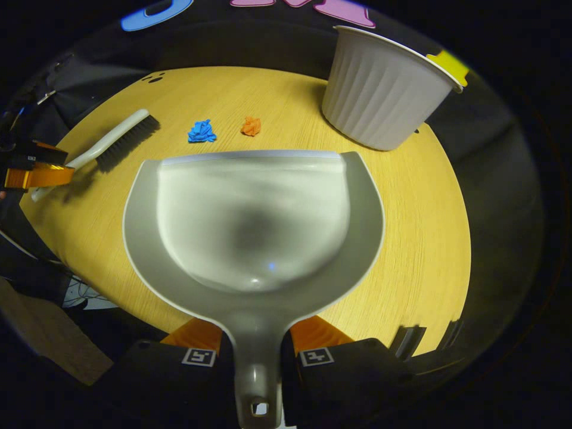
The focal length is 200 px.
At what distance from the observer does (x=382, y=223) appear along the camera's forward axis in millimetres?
134

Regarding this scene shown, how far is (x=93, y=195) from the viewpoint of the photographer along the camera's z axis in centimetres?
18.5

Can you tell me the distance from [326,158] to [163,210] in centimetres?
16.5

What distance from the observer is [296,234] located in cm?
16.2

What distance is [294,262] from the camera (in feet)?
0.507

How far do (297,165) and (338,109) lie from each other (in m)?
0.186

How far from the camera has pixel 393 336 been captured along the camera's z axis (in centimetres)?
17.1

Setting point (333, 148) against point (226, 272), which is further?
point (333, 148)

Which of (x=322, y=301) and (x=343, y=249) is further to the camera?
(x=343, y=249)

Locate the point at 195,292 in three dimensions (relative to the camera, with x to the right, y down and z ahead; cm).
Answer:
(-6.5, 6.6, 12.0)

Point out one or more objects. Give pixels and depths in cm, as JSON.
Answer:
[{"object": "white ribbed bin", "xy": [380, 95], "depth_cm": 18.4}, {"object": "blue paper wad", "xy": [201, 131], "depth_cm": 24.0}, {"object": "dustpan", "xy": [255, 220], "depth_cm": 16.2}, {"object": "orange paper wad", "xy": [251, 126], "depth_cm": 26.6}]

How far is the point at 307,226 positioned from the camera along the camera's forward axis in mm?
165

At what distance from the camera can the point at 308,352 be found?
6.6cm

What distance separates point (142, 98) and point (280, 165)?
52.1cm

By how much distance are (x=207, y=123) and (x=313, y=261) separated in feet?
0.854

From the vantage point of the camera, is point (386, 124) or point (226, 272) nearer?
point (226, 272)

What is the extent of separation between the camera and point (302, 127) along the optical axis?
299mm

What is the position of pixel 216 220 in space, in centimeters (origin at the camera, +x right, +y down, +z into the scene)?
(-6.0, 0.5, 15.8)
